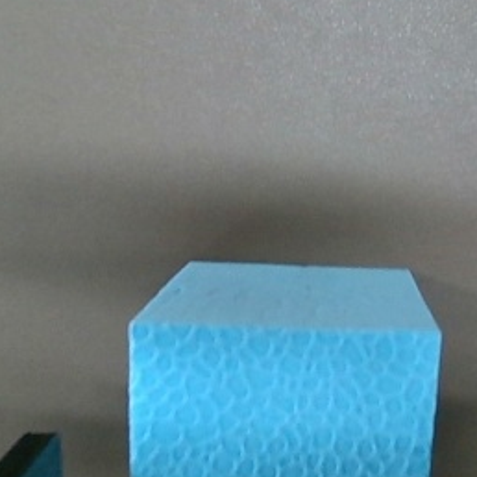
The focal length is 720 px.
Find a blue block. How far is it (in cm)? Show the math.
Position in the image: (283, 383)
Opposite edges: (130, 438), (432, 442)
Size in the image = sqrt((432 - 130)**2 + (442 - 438)**2) = 302 px
Real size ~ 5.7 cm
Depth = focal length * real size / size in the image = 720 * 5.7 / 302 = 13.6 cm
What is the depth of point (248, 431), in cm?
13.6
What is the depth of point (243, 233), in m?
0.189
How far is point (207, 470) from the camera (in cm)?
13.7
